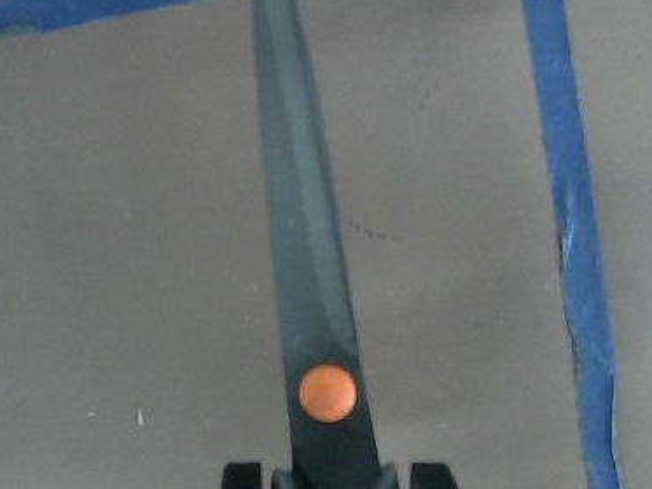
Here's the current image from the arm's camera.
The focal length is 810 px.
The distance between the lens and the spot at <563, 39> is 21.0 cm.
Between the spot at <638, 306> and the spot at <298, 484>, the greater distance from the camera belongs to the spot at <638, 306>.
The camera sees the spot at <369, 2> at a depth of 20.5 cm.
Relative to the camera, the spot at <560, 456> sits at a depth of 22.4 cm.
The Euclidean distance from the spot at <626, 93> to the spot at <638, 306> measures 5.6 cm.
